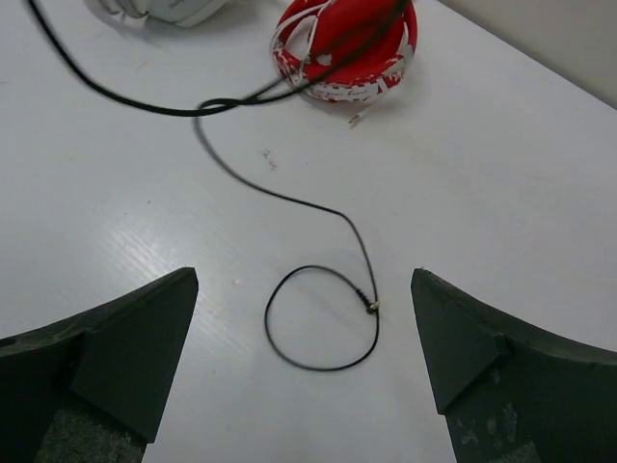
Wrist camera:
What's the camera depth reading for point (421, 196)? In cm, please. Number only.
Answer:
35.7
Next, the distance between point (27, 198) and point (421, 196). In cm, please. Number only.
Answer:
35.3
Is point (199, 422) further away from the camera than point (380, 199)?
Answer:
Nope.
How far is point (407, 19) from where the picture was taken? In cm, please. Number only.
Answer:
36.1
